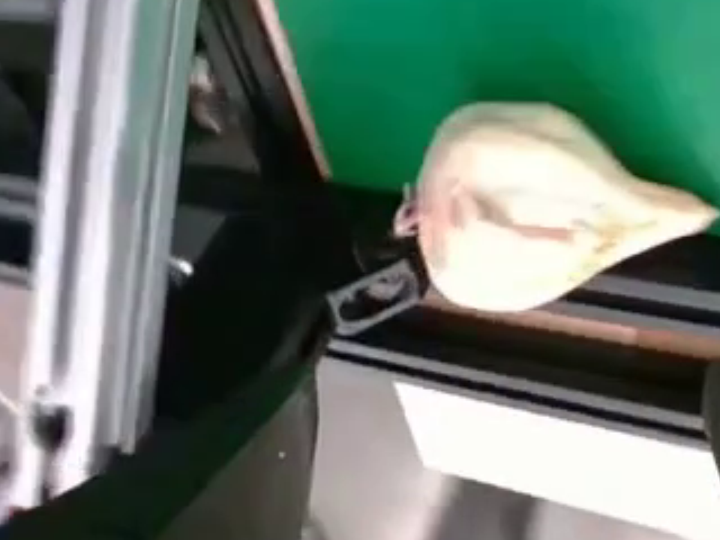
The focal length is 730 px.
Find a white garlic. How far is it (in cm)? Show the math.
Pixel: (543, 208)
Edges: (488, 311), (599, 139)
Apparent size = √((599 − 488)² + (311 − 139)²) = 205 px
Physical size ≈ 4.3 cm
Depth = focal length × physical size ÷ apparent size = 730 × 4.3 ÷ 205 = 15.3 cm
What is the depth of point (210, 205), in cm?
21.6
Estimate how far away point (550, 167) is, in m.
0.143
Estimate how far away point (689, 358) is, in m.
0.202
